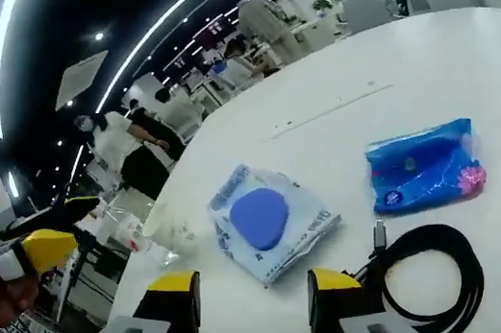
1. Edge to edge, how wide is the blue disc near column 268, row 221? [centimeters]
Approximately 7cm.
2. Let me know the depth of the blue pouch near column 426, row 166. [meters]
0.14m.
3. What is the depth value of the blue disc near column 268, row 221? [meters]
The camera is 0.25m from the blue disc near column 268, row 221.
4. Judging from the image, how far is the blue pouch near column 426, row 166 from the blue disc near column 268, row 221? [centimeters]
Somewhere around 19cm.
